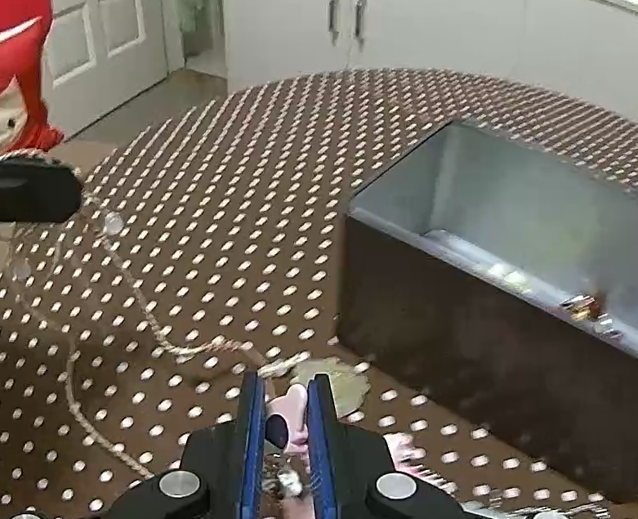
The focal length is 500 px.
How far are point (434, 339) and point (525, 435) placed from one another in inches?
1.97

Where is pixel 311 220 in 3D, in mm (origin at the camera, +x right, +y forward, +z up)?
(-4, 268, 21)

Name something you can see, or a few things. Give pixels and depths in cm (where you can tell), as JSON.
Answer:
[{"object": "pink charm", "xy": [294, 415], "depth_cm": 11.9}, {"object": "pale round pendant", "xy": [341, 386]}]

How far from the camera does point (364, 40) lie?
105.2cm

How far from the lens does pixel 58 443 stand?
0.162 m

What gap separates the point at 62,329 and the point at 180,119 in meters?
0.204

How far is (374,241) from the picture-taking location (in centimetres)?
16.2

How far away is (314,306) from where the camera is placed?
0.727 ft

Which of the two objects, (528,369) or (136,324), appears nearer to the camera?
(528,369)

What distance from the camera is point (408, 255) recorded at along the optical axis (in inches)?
6.12

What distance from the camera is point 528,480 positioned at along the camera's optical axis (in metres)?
0.160

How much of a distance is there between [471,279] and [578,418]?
0.197ft

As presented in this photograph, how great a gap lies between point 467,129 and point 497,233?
5.3 cm

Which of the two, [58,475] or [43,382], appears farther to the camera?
[43,382]

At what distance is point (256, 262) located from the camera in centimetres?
24.1

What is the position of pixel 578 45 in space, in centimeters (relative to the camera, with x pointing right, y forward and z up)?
(48.7, 78.7, 39.3)

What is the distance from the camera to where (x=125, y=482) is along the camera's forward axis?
0.153 metres

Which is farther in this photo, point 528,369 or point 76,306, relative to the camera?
point 76,306
